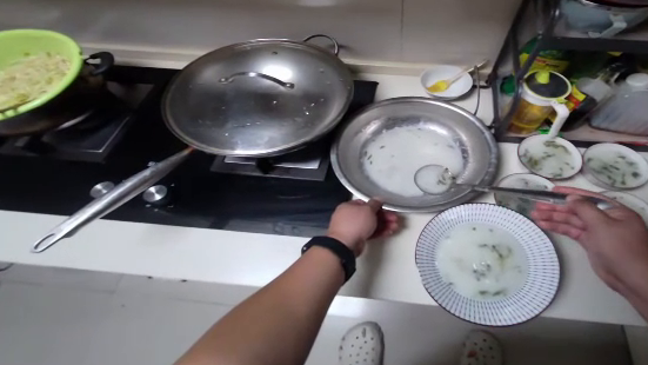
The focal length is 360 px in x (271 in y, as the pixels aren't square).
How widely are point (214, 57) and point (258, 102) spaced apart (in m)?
0.16

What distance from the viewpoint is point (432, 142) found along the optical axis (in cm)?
70.5

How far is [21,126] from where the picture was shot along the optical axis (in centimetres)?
78.0

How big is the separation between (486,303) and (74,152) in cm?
84.3

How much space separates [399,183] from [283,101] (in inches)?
11.41

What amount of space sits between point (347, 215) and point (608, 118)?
0.56 metres

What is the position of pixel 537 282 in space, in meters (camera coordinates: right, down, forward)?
(0.306, 0.189, 0.536)

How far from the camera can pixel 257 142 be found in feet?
1.92

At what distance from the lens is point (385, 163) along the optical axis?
709mm

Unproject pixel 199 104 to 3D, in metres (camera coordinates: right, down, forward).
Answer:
(-0.207, -0.173, 0.633)

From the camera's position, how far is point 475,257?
0.58 metres

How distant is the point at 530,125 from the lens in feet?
2.13

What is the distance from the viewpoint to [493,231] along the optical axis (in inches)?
23.46

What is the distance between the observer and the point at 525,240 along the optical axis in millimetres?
574

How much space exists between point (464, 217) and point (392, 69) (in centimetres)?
45.7

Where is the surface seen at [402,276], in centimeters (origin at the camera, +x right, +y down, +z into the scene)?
(13.3, 19.7, 65.3)

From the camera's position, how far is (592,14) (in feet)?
1.23
